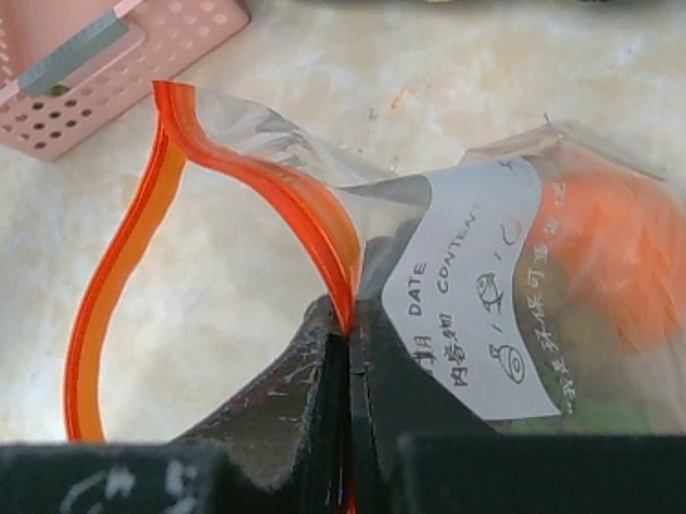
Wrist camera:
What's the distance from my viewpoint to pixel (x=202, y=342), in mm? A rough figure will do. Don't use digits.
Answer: four hundred forty millimetres
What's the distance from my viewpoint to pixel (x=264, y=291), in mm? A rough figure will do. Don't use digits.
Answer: four hundred thirty-one millimetres
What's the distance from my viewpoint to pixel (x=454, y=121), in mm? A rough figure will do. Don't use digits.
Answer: four hundred eight millimetres
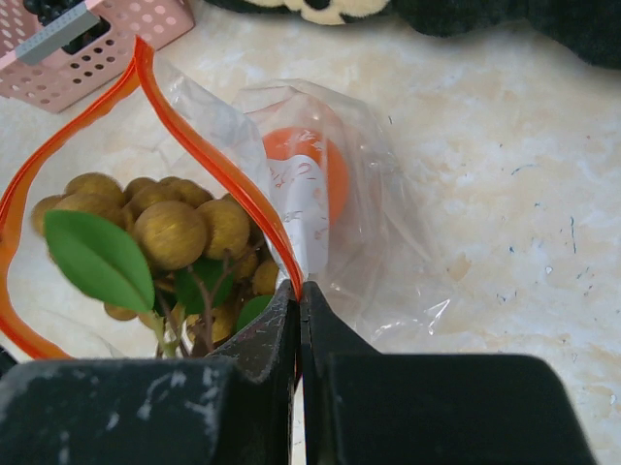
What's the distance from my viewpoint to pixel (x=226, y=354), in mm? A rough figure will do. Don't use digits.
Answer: seventy-nine millimetres
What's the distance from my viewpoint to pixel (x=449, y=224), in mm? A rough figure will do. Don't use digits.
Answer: two hundred seventy-five millimetres
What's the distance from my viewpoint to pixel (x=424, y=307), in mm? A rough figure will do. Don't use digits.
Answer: two hundred seventy-one millimetres
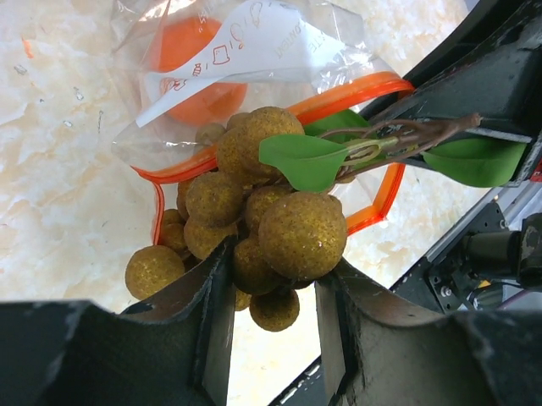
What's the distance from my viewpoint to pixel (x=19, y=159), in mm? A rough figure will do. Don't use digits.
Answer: two hundred thirty-one millimetres
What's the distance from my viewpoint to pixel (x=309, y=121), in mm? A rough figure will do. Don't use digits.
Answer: one hundred forty millimetres
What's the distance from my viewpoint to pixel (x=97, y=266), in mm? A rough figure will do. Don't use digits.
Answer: two hundred forty-seven millimetres
